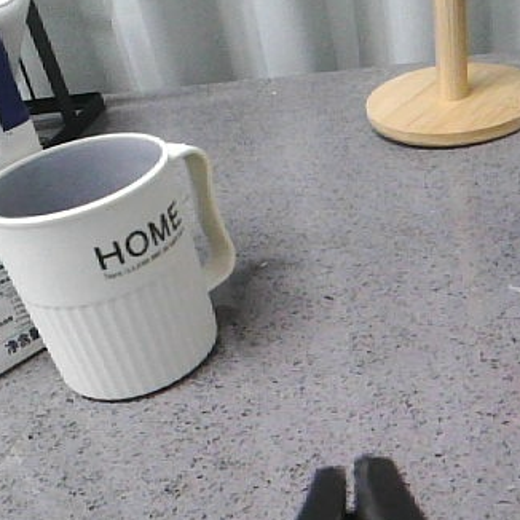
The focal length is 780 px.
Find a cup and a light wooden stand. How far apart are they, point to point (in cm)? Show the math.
Cup: at (85, 217), depth ≈ 30.3 cm
Light wooden stand: at (453, 102), depth ≈ 55.4 cm
Gap across the image ≈ 20.9 cm
Depth gap = 55.4 - 30.3 = 25.1 cm
Straight-line distance = √(gap across the image² + depth gap²) = √(20.9² + 25.1²) = 32.7 cm
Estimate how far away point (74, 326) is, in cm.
33.1
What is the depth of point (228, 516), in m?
0.29
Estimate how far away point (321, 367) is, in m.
0.35
